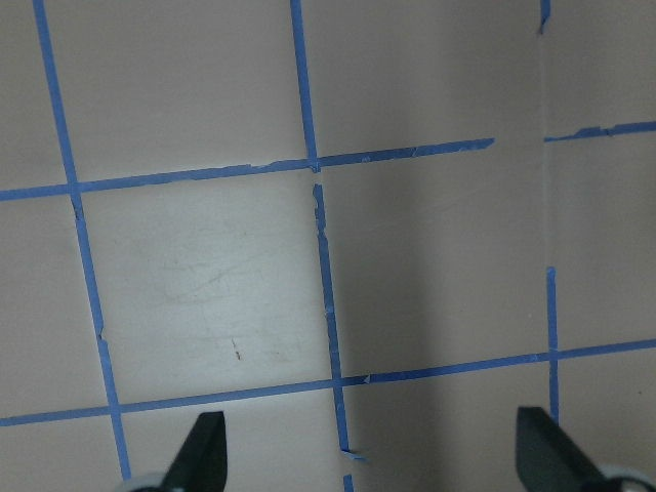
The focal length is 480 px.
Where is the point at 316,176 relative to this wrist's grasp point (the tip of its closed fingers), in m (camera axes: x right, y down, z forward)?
(-0.027, -0.130, 0.323)

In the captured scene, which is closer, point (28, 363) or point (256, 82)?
point (256, 82)

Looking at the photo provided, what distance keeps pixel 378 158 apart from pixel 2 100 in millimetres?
369

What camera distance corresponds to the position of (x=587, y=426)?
54.6 centimetres

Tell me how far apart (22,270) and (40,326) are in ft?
0.202

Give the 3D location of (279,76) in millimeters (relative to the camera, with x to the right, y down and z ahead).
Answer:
(-50, -168, 465)

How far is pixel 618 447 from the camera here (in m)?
0.553

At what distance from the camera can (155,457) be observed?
525mm

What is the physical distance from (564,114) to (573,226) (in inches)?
4.59

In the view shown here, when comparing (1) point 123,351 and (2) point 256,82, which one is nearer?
(2) point 256,82

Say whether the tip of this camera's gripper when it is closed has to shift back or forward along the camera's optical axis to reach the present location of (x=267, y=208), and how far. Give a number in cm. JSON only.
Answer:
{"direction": "forward", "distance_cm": 32.5}

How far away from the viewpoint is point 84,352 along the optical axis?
501 mm

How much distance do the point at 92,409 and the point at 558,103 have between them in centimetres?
58.5

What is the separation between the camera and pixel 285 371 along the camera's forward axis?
51.6 cm

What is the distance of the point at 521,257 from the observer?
508 millimetres

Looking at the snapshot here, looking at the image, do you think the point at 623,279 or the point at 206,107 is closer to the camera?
the point at 206,107

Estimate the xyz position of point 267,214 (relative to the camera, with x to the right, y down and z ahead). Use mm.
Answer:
(-65, -34, 487)

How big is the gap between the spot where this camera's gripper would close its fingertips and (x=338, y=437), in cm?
40.2

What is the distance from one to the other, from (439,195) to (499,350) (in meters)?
0.186

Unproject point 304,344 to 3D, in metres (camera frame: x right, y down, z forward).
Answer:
(-0.028, 0.105, 0.512)

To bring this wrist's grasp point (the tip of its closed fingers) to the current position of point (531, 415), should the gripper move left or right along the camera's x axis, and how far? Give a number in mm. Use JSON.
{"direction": "right", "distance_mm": 45}

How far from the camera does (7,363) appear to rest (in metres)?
0.499

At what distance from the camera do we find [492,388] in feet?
1.744

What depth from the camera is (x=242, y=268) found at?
49.5 centimetres

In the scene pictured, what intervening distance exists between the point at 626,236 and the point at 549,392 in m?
0.191
